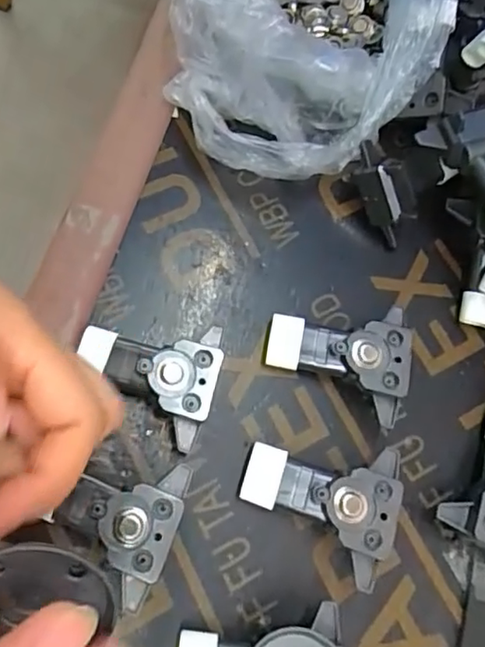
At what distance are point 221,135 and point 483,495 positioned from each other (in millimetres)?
206

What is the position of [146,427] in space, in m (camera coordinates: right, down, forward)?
(-0.045, 0.048, 0.281)

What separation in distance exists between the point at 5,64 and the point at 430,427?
1261mm

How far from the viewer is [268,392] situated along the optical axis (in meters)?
0.295

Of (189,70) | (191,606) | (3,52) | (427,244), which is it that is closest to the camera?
(191,606)

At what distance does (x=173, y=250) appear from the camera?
30.2 cm

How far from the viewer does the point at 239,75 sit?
0.952 feet

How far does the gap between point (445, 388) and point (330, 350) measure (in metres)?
0.069

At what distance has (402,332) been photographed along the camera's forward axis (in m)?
0.289

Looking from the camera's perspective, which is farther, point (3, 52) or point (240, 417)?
point (3, 52)

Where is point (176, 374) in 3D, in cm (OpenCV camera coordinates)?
(-3.0, 2.2, 26.3)

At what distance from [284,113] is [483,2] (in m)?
0.138

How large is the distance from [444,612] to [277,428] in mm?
107

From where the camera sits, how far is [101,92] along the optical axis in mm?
1264

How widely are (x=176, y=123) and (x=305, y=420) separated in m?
0.176

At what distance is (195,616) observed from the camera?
266 mm

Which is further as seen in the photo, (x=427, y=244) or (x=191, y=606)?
(x=427, y=244)

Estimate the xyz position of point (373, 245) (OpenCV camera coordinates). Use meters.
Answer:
(0.071, -0.043, 0.326)

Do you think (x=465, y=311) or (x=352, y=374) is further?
(x=465, y=311)

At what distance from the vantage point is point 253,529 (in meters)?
0.279

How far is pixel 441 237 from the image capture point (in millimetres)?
335

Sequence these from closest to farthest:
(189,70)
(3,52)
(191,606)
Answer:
(191,606) → (189,70) → (3,52)

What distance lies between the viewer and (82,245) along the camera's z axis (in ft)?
0.921
